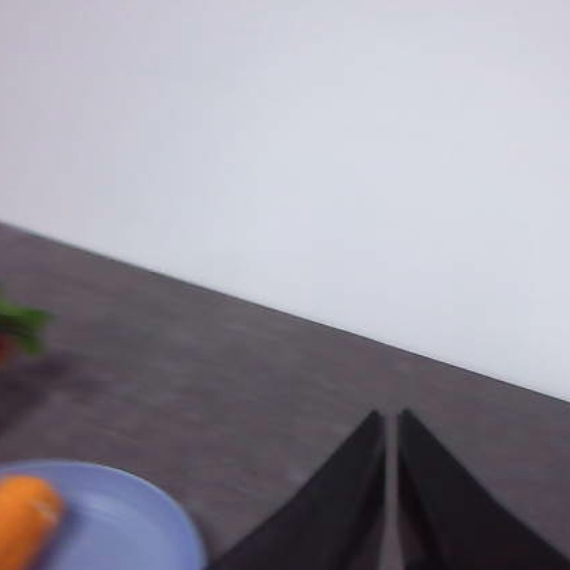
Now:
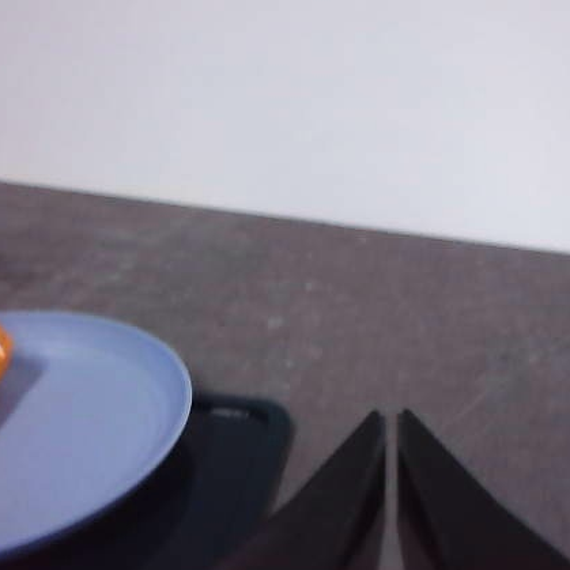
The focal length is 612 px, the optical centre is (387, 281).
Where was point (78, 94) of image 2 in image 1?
[169, 190]
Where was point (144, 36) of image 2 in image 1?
[236, 150]
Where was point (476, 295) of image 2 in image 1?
[506, 462]
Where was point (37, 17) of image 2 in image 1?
[143, 118]
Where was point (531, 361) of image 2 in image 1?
hidden
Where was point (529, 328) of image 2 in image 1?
[552, 517]
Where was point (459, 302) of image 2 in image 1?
[487, 469]
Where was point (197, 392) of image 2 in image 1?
hidden
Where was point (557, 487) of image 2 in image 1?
out of view
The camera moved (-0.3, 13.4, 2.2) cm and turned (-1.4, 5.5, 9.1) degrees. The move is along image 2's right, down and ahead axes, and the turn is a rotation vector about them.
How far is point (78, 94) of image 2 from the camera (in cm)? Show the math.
In image 1: (169, 190)
Lens distortion: small
Corrected for the turn = (169, 190) rotated by (1.4, -5.5, -9.1) degrees = (86, 213)
Disparity in y = 213 - 94 = 119 px
Pixels from centre = 213 - 281 = -68 px
Depth = (focal length * move down - pixels from centre * move ahead) / disparity = (612 * 13.4 - (-68) * 2.2) / 119 = (8200.8 - (-149.6)) / 119 = 8350.4 / 119 = 70.2 cm
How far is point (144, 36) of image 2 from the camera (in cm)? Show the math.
In image 1: (236, 150)
Lens distortion: small
Corrected for the turn = (236, 150) rotated by (1.4, -5.5, -9.1) degrees = (150, 161)
Disparity in y = 161 - 36 = 125 px
Pixels from centre = 161 - 281 = -120 px
Depth = (focal length * move down - pixels from centre * move ahead) / disparity = (612 * 13.4 - (-120) * 2.2) / 125 = (8200.8 - (-264)) / 125 = 8464.8 / 125 = 67.7 cm
